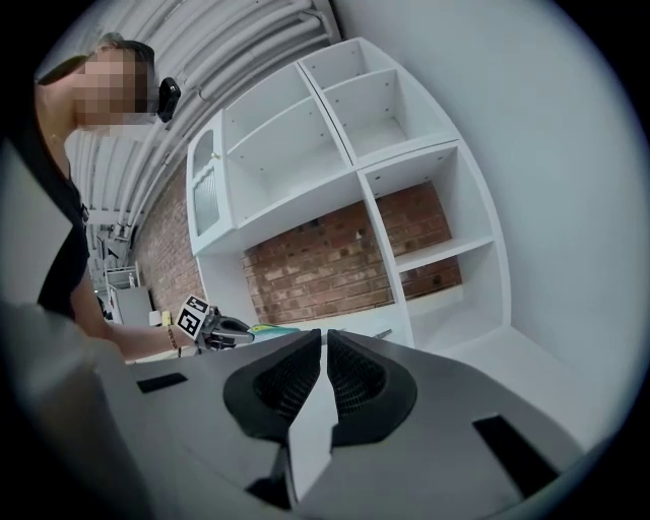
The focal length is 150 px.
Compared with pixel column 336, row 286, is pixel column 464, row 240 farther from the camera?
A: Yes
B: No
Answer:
B
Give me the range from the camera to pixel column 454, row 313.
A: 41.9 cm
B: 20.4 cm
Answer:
A
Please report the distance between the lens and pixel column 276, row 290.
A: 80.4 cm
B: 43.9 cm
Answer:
A
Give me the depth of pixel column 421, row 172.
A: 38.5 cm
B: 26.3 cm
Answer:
A
